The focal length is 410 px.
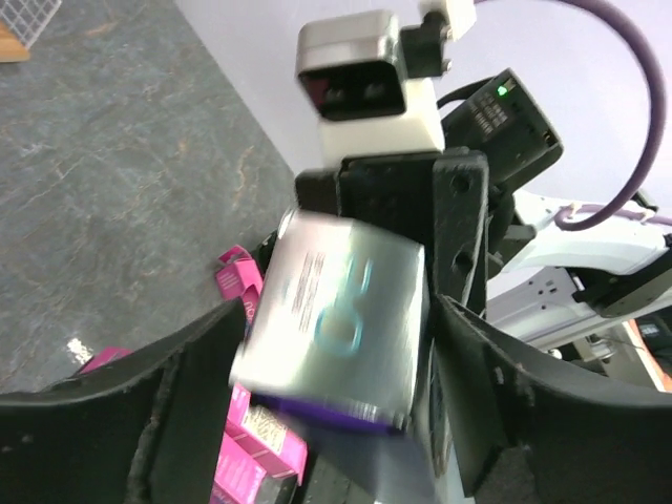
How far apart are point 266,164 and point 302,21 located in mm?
272

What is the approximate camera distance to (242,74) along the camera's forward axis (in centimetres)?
79.5

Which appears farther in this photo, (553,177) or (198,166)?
(553,177)

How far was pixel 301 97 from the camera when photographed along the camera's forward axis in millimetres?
794

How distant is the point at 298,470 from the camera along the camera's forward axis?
40.8 cm

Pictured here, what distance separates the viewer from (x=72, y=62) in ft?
1.509

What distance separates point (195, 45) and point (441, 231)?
2.404 ft

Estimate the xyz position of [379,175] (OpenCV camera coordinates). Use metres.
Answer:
(0.017, -0.035, 0.186)

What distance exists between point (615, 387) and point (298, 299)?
74 millimetres

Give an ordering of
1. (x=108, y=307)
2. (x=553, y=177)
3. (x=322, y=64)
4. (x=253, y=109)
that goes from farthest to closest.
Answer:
1. (x=253, y=109)
2. (x=553, y=177)
3. (x=108, y=307)
4. (x=322, y=64)

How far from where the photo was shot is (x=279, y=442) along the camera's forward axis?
0.403 metres

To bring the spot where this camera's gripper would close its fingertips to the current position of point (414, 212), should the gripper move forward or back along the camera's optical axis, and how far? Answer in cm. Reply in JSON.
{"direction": "forward", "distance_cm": 3.9}

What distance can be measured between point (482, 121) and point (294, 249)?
0.553ft

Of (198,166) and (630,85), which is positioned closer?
(198,166)

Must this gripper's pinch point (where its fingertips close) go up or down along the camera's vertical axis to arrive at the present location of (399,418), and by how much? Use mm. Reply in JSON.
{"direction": "down", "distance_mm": 24}

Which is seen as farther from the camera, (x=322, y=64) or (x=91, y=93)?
(x=91, y=93)

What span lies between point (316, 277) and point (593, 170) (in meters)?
0.797

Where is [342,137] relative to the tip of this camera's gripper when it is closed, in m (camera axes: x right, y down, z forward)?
(0.002, -0.073, 0.043)

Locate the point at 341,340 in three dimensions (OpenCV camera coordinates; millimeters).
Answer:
(0, 23, 110)

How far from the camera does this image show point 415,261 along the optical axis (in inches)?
4.98

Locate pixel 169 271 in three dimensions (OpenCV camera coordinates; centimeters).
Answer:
(-18.2, 1.9, 43.4)

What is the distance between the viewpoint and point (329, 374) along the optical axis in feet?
0.348

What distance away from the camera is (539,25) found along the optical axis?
67.4cm

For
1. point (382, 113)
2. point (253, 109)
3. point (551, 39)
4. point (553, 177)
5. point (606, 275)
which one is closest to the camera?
point (382, 113)

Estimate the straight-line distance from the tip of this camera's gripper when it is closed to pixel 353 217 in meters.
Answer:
0.059

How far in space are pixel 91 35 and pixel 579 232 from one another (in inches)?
23.50

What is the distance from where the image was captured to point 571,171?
2.462 feet
